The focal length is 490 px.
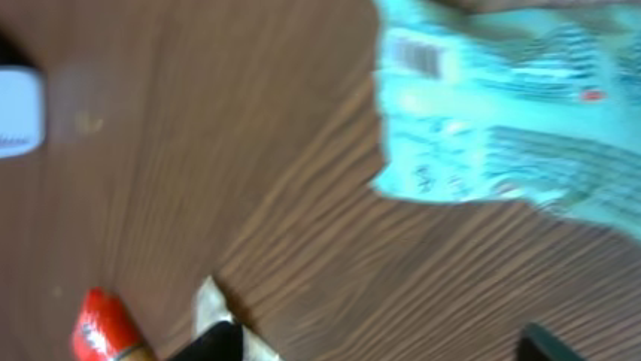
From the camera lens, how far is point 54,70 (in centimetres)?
41.5

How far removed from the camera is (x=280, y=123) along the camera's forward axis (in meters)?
0.26

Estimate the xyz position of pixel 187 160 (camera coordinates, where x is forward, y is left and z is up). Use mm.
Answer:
(328, 86, 13)

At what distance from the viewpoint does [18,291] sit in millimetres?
726

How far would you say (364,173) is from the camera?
230 millimetres

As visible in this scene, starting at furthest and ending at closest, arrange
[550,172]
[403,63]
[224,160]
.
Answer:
[224,160] → [403,63] → [550,172]

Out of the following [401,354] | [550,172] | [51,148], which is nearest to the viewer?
[550,172]

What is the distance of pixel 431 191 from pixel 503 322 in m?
0.07

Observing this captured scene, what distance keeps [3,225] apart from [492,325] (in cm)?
66.1

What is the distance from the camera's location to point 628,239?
158 mm

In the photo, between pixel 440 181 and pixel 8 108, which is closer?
pixel 440 181

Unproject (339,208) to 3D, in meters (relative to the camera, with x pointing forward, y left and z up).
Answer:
(0.249, -0.010, -0.014)

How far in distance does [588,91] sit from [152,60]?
0.868ft

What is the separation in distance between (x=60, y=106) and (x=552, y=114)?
1.343ft

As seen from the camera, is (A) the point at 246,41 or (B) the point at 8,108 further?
(B) the point at 8,108

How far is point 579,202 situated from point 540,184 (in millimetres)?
13

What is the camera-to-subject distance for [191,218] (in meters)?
0.35

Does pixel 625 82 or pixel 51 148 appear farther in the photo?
pixel 51 148

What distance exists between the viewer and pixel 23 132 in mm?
453

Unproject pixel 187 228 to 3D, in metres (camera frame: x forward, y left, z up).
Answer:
(0.357, 0.093, -0.034)

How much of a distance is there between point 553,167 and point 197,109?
0.22m

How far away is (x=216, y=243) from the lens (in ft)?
1.11

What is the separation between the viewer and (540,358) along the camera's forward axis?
76mm
